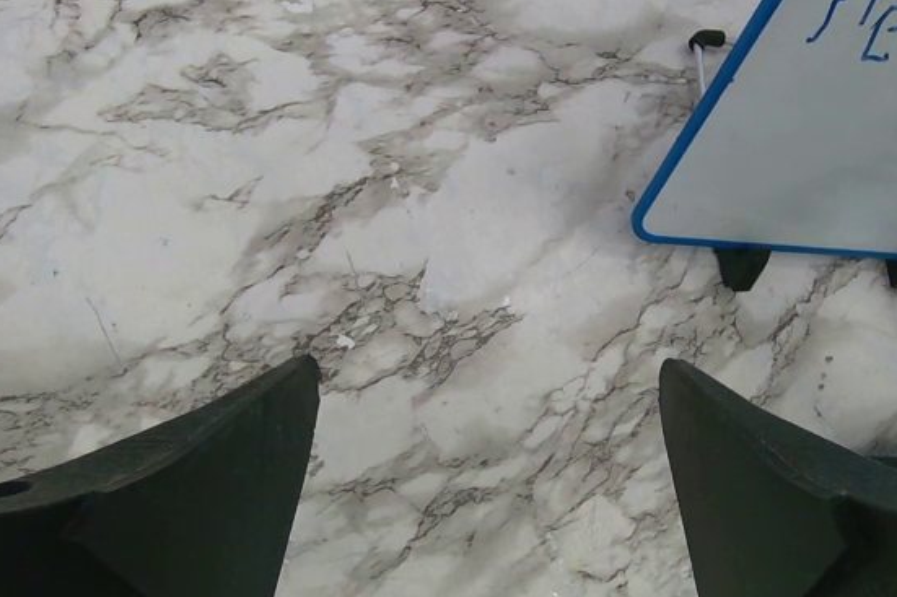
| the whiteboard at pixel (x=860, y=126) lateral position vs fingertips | Right: 7 inches |
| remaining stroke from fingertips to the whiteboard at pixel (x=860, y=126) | 7 inches |
